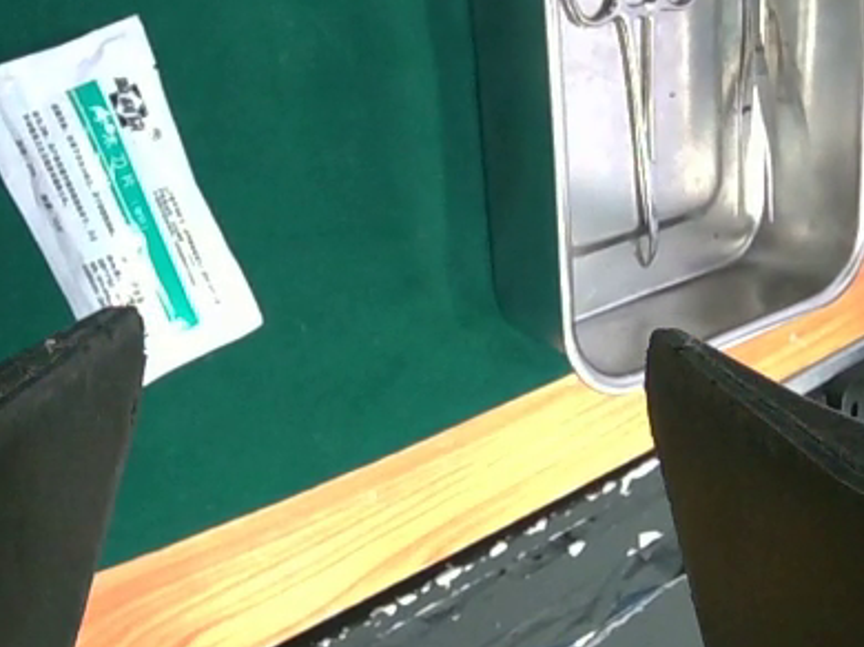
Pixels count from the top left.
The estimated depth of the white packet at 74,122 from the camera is 21.8 cm.
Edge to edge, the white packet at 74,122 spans 4.3 cm.
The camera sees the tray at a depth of 36.3 cm.
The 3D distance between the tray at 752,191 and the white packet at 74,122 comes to 27.3 cm.
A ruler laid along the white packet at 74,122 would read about 9.1 cm.
